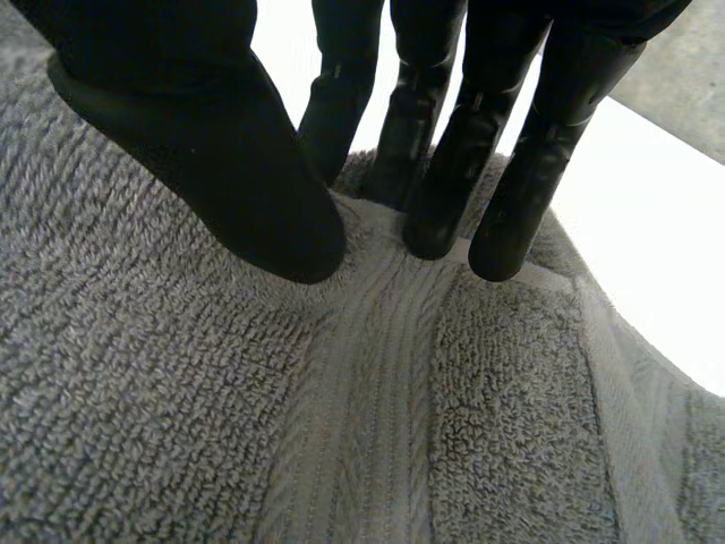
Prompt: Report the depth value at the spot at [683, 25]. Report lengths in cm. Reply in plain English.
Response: Looking through the camera, the spot at [683, 25] is about 45.2 centimeters away.

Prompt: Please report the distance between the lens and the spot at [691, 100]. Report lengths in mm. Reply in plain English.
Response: The estimated depth of the spot at [691, 100] from the camera is 462 millimeters.

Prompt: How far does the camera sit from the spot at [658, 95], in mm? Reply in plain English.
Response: The spot at [658, 95] has a depth from the camera of 482 millimeters.

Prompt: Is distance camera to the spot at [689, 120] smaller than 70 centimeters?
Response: Yes

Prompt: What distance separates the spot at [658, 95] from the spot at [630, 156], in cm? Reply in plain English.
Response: Straight-line distance, the spot at [658, 95] to the spot at [630, 156]: 15.8 centimeters.

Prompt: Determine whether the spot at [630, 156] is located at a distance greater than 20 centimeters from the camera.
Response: Yes

